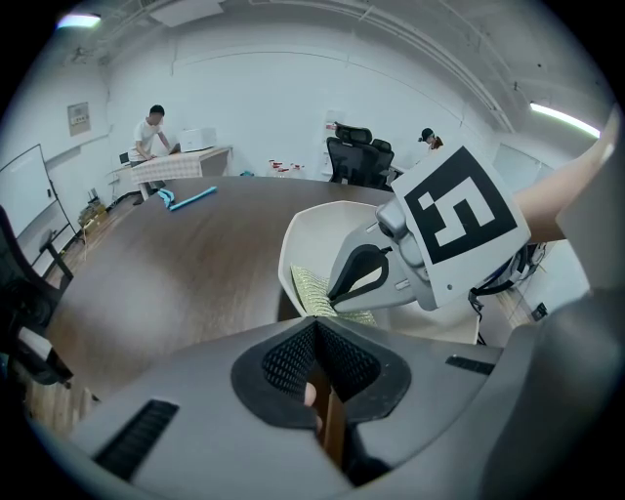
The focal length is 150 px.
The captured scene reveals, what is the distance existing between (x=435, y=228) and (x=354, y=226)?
24.4cm

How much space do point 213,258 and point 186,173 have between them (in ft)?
5.479

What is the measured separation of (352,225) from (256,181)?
1.577 feet

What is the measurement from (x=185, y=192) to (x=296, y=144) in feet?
7.069

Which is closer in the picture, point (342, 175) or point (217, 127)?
point (342, 175)

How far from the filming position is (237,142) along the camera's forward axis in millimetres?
1921

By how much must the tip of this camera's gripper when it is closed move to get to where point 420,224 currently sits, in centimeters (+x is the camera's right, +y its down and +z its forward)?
(5.7, -6.7, -3.0)

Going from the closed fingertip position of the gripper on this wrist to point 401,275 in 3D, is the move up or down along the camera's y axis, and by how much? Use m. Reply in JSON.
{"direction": "up", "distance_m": 0.028}

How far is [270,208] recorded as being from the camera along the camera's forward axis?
0.420 metres

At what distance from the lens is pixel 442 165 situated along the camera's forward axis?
2.47 inches

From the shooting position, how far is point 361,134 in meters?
1.029

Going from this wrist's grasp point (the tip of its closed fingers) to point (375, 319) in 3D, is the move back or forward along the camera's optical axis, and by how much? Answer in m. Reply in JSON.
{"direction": "forward", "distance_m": 0.099}

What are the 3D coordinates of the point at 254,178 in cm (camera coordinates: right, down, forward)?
(-27.2, -30.5, 59.9)

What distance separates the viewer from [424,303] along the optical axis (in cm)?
9.6

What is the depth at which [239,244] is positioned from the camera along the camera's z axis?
29.6 centimetres

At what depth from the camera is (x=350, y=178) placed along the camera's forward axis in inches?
59.34

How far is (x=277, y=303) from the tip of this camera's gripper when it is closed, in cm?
13.1

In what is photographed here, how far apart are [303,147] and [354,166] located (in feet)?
3.994

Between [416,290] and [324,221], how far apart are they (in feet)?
0.672

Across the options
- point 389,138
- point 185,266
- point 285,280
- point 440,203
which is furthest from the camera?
point 389,138

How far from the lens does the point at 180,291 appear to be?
192 mm

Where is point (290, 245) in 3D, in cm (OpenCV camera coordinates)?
(-3.3, -0.1, 19.4)

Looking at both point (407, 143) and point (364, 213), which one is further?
point (407, 143)

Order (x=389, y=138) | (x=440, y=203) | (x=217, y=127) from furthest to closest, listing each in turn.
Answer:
(x=389, y=138)
(x=217, y=127)
(x=440, y=203)

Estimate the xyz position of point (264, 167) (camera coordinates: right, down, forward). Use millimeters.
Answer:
(-851, -1314, 2217)

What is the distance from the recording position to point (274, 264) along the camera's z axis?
0.274 metres

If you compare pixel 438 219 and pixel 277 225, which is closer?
pixel 438 219
